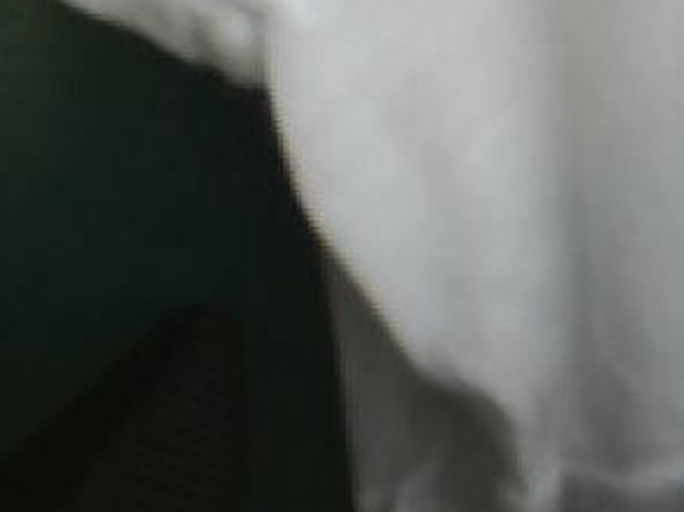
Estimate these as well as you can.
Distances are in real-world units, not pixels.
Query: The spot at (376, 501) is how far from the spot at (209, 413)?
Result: Around 2.4 cm
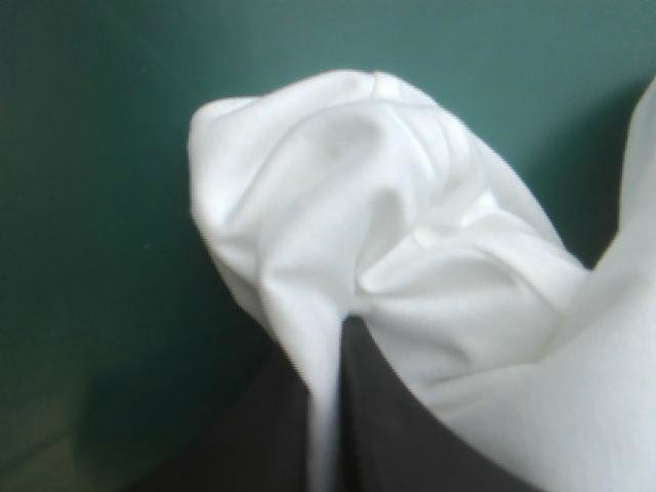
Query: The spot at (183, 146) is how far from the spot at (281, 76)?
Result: Around 3.1 cm
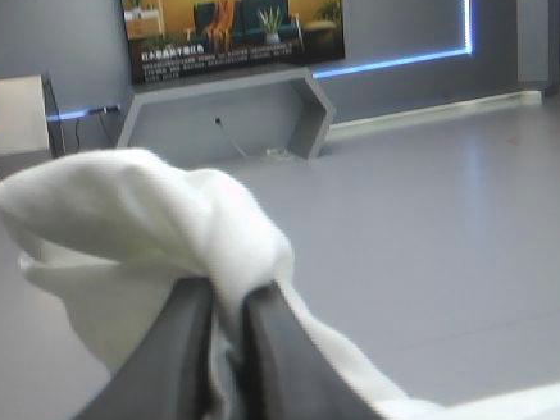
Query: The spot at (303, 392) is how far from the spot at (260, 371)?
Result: Around 0.8 cm
